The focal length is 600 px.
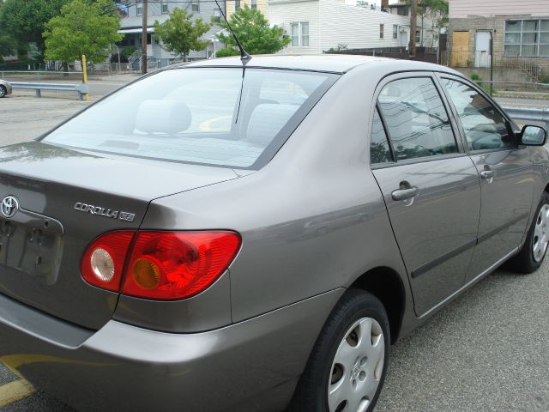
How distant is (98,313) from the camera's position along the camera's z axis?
2029mm

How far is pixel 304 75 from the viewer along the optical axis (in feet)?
9.43

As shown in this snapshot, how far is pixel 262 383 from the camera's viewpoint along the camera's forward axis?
2094 millimetres

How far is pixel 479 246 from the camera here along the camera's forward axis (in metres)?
3.56

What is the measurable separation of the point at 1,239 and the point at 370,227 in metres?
1.48

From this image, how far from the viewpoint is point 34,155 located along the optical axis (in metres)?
2.59

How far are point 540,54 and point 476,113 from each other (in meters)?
30.3

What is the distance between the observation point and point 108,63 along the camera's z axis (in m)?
48.5

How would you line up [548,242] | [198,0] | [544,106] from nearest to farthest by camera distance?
[548,242] → [544,106] → [198,0]

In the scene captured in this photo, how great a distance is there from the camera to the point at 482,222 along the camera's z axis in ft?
11.6

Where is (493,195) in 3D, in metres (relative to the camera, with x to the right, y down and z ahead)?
(1.33, -0.07, 3.62)

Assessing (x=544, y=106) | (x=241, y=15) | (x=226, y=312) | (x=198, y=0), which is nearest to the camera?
(x=226, y=312)

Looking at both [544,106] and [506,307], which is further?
[544,106]

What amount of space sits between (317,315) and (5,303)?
4.00 ft

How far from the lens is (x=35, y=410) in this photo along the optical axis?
108 inches

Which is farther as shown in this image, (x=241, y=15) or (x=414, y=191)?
(x=241, y=15)

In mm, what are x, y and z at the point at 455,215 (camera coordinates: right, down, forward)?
(960, 48, 3172)

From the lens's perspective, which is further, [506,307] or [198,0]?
[198,0]

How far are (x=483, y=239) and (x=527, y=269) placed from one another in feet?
4.40

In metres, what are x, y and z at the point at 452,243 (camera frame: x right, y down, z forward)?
(0.95, 0.20, 3.19)

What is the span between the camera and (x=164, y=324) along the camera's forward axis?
191cm

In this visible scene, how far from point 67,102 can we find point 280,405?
907 inches

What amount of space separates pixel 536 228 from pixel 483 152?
1359 millimetres
